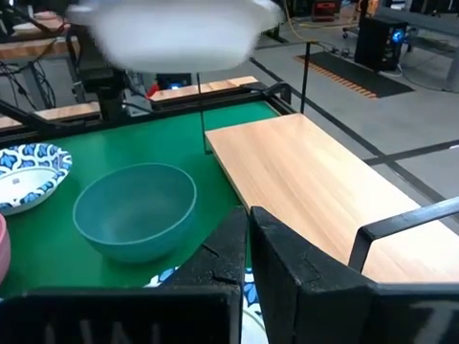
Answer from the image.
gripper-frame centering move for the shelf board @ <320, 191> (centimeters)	12 right, 11 down
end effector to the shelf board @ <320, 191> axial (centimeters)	28
